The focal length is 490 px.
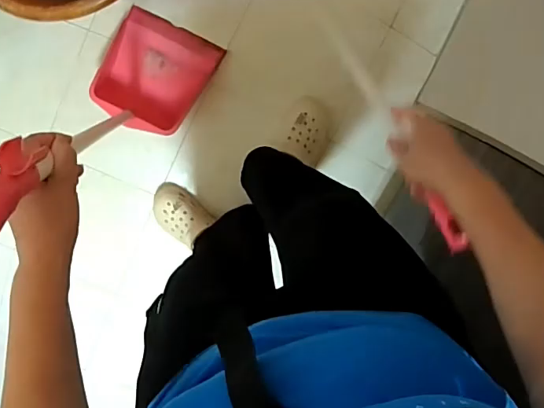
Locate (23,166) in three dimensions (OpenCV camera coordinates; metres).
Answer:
(-0.154, -0.026, 0.273)

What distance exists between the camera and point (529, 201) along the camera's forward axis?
66.1cm

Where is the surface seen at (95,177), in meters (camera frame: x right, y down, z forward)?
(-0.434, -0.070, 1.140)

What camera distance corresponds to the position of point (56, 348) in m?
0.32

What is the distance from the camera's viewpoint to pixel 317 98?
102.9 centimetres

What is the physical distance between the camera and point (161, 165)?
110.1cm

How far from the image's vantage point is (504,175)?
29.15 inches

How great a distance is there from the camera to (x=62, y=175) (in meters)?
0.35

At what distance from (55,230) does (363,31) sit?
2.809ft

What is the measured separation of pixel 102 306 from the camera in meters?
1.19

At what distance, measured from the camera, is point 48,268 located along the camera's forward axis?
32.2 cm

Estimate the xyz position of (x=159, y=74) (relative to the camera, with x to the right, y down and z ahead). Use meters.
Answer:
(-0.240, -0.287, 1.013)

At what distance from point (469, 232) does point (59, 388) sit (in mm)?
348

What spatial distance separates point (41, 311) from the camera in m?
0.31
